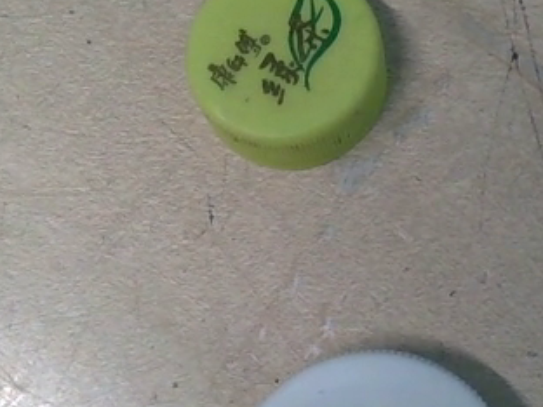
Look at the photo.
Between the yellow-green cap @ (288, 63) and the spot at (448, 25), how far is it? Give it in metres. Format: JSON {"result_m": 0.028}
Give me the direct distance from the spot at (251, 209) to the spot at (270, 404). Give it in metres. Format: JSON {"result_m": 0.031}
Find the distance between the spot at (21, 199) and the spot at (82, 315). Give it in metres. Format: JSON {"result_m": 0.022}
